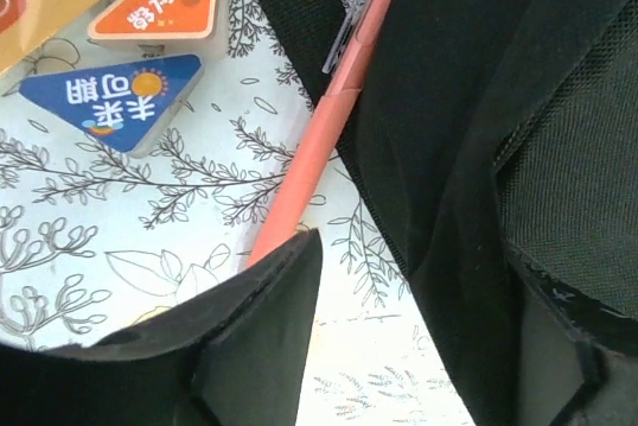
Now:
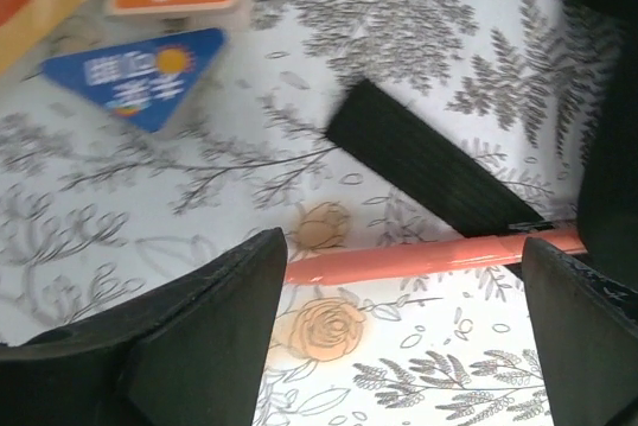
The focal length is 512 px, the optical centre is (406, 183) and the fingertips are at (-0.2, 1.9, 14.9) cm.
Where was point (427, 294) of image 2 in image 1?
[386, 311]
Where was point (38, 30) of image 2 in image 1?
[19, 50]
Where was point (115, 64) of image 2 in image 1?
[93, 85]
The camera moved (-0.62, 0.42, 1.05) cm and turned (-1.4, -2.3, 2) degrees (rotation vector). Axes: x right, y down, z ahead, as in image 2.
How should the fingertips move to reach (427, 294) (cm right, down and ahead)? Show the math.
Same point in image 1: (386, 311)
Lens distortion: small
Without the rotation = (386, 311) rotated by (1.4, 2.3, -2) degrees = (411, 298)
Parallax in x = 411 - 427 = -16 px
Pixels from centre = 411 - 406 = 5 px
Depth = (focal length × move right - pixels from centre × move ahead) / parallax = (512 × (-0.62) - 5 × 1.05) / (-16) = (-317.44 - 5.25) / (-16) = -322.69 / (-16) = 20.2 cm
Right of the camera = (x - centre x) × depth / focal length = (427 - 406) × 20.2 / 512 = 0.8 cm
Down from the camera = (y - centre y) × depth / focal length = (294 - 183) × 20.2 / 512 = 4.4 cm
Offset = (right, down, depth) - fingertips = (0.8, 4.4, 20.2) - (-0.2, 1.9, 14.9) = (1.0, 2.5, 5.3) cm
Between the fingers? no
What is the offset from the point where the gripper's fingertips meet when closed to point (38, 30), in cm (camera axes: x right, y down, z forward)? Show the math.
Same point in image 1: (19, 50)
Lens distortion: small
Without the rotation = (19, 50) rotated by (1.4, 2.3, -2) degrees = (44, 54)
Parallax in y = 54 - 30 = 24 px
Pixels from centre = 54 - 183 = -129 px
Depth = (focal length × move down - pixels from centre × move ahead) / parallax = (512 × 0.42 - (-129) × 1.05) / 24 = (215.04 - (-135.45)) / 24 = 350.49 / 24 = 14.6 cm
Right of the camera ≈ -10.7 cm
Down from the camera ≈ -4.4 cm
Offset = (right, down, depth) - fingertips = (-10.7, -4.4, 14.6) - (-0.2, 1.9, 14.9) = (-10.5, -6.3, -0.3) cm
Between the fingers? no
